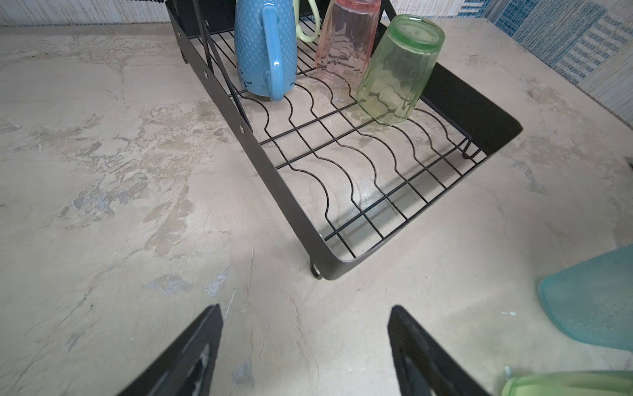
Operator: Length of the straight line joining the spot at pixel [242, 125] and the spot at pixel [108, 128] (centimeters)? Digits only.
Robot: 19.1
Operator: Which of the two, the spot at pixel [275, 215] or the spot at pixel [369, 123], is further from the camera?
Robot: spot at pixel [369, 123]
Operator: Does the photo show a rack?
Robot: Yep
